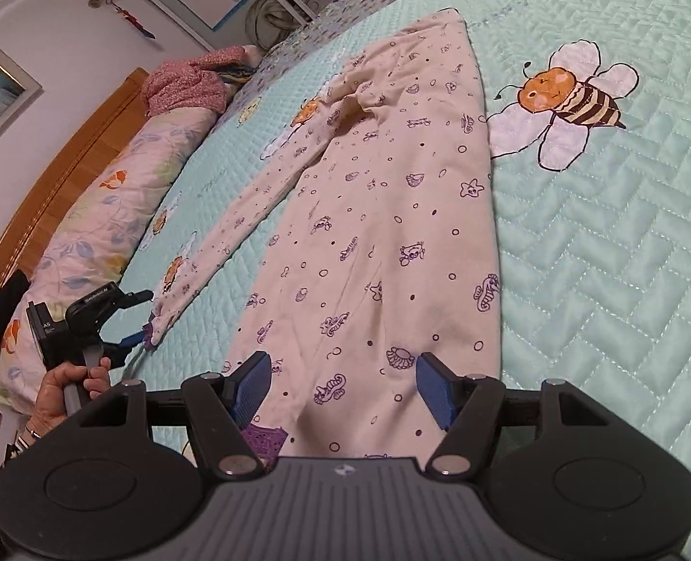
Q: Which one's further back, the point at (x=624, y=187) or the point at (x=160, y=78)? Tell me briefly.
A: The point at (x=160, y=78), I'd say.
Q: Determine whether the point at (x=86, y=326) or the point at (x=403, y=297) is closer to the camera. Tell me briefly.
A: The point at (x=403, y=297), I think.
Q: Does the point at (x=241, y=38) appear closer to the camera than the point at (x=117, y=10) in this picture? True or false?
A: False.
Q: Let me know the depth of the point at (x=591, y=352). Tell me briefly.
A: 11.4 cm or so.
